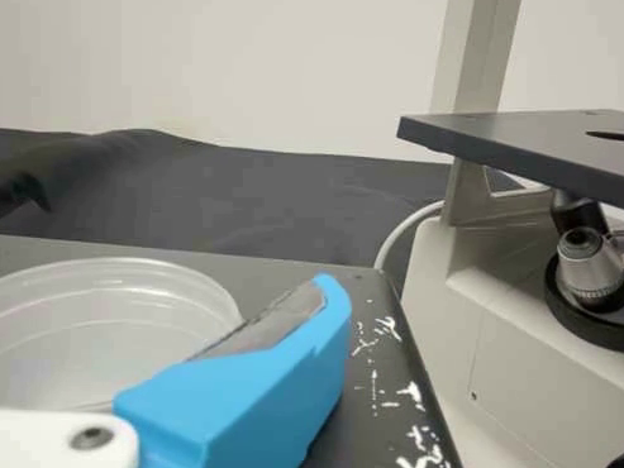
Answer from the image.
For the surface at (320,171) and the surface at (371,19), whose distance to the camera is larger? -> the surface at (371,19)
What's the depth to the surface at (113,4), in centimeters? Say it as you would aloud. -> ninety-six centimetres
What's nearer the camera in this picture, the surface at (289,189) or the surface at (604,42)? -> the surface at (289,189)
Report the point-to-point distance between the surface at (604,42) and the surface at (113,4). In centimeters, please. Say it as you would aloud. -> eighty-three centimetres
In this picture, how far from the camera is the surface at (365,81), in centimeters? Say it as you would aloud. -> ninety-seven centimetres
